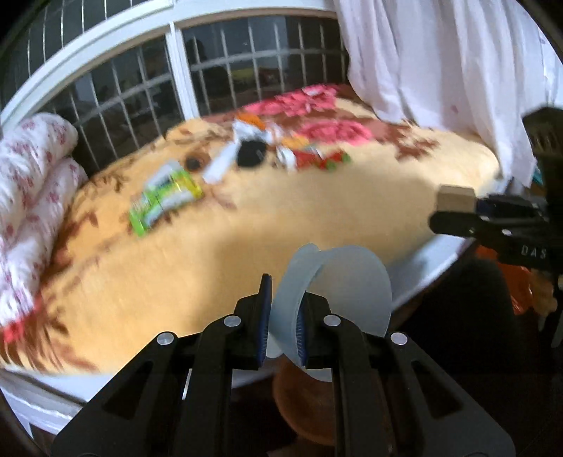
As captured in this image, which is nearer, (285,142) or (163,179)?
(163,179)

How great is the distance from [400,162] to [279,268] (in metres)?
0.29

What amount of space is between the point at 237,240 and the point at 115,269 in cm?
17.7

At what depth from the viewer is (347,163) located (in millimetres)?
369

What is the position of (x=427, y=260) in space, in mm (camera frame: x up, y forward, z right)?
(-78, 442, 355)

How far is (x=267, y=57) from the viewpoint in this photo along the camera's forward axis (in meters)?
0.68

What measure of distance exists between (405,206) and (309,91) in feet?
2.28

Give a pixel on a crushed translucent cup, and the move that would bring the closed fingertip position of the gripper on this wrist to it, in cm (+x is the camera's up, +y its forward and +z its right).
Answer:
(334, 281), offset (0.2, -0.3, 3.2)

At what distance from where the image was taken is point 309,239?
220 mm

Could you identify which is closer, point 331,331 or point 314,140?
point 331,331

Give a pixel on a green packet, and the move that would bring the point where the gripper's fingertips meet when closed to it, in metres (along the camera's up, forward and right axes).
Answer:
(165, 197), offset (0.082, 0.159, -0.176)

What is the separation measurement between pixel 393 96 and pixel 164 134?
742 mm

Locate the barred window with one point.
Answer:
(176, 88)

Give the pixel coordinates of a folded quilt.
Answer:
(32, 197)

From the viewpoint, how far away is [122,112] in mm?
575

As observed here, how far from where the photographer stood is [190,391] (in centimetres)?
4.3

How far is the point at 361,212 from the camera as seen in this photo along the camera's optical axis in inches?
9.61

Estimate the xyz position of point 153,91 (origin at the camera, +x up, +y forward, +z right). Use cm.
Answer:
(52.3, 59.0, -49.2)

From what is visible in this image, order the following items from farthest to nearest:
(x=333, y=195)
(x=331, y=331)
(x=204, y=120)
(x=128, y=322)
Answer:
(x=204, y=120), (x=333, y=195), (x=128, y=322), (x=331, y=331)

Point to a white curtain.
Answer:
[440,70]

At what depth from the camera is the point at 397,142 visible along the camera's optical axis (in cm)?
44.6

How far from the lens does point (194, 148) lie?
502 millimetres

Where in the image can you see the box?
[456,199]
